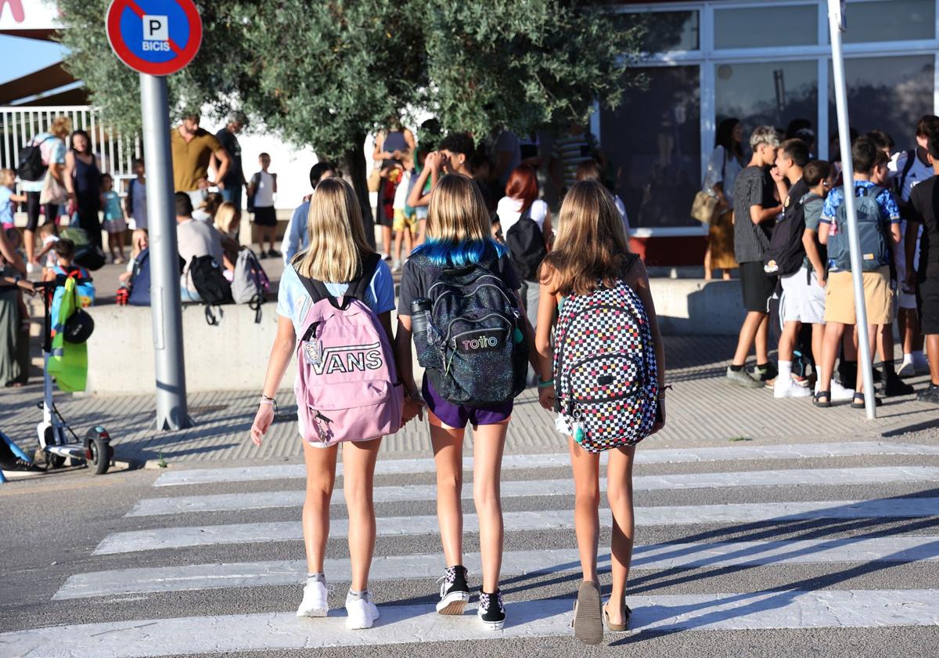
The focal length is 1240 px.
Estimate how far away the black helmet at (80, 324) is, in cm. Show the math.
Endpoints: (78, 308), (78, 344)
True size ≈ 24.5 cm
Size in the image = 344 - 308 = 36 px
Depth = focal length · true size / size in the image = 1240 · 24.5 / 36 = 843.9 cm
